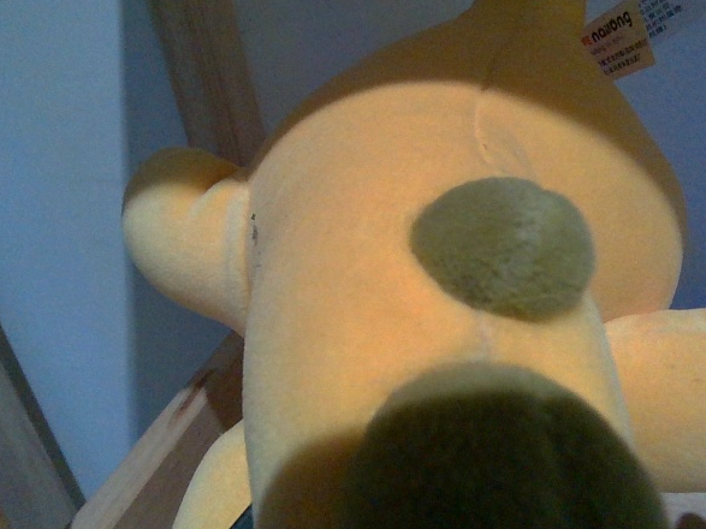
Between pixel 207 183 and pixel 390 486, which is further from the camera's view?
pixel 207 183

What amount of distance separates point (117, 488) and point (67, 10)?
0.318 metres

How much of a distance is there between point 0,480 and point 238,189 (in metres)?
0.440

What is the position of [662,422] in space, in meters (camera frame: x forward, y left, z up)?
(0.095, -0.062, -0.032)

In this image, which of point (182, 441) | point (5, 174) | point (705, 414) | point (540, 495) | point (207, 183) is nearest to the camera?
point (540, 495)

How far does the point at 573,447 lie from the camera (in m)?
0.068

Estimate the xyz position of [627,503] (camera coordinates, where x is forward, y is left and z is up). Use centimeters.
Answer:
(6.5, -3.8, -3.3)

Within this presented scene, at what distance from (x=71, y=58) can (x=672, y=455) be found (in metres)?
0.405

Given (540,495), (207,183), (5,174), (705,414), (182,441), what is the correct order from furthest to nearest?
(5,174) > (182,441) > (207,183) > (705,414) > (540,495)

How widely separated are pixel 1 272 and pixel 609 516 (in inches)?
19.30

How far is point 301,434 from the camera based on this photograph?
0.079 meters

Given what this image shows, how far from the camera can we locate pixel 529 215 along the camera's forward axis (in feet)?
0.228

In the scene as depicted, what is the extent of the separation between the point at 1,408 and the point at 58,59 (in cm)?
29.1

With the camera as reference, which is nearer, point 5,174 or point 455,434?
point 455,434

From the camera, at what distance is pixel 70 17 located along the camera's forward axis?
0.328 meters

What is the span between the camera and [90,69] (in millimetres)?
340

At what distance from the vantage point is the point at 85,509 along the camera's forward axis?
0.162 metres

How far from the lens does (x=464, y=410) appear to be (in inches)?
2.74

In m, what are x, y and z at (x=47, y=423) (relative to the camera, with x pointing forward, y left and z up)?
(0.473, 0.302, -0.158)

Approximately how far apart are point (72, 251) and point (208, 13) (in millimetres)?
245

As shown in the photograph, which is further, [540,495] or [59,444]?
[59,444]

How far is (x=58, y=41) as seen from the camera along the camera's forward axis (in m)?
0.336

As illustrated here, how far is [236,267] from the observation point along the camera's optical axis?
0.116 meters
